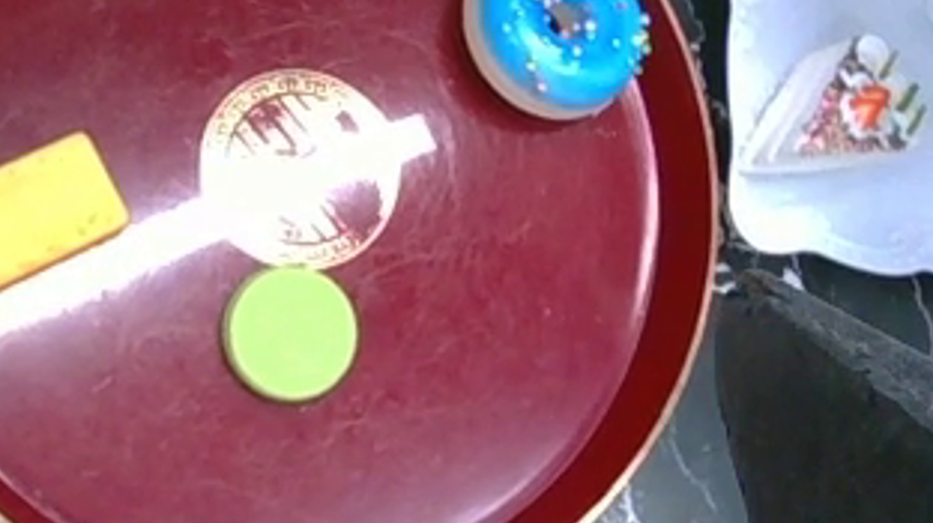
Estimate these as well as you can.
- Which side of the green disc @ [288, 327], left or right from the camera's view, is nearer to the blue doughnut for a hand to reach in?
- Right
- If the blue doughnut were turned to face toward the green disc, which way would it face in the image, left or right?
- Left
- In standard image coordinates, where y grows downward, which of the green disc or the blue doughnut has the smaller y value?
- The blue doughnut
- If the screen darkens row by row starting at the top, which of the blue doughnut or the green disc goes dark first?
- The blue doughnut
